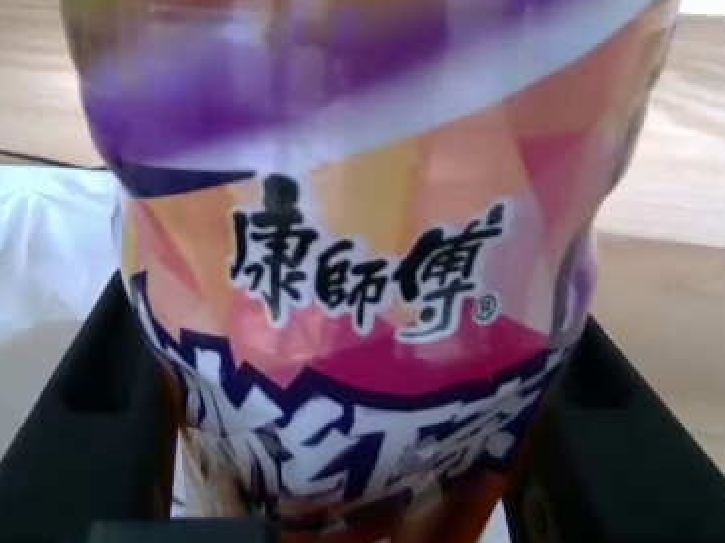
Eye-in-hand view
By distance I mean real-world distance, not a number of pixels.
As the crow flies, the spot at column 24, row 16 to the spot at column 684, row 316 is 15.9 inches.
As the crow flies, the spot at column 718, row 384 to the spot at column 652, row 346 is 1.2 inches.
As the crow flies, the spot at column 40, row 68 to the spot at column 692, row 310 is 15.7 inches.
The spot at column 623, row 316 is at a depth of 13.5 inches.
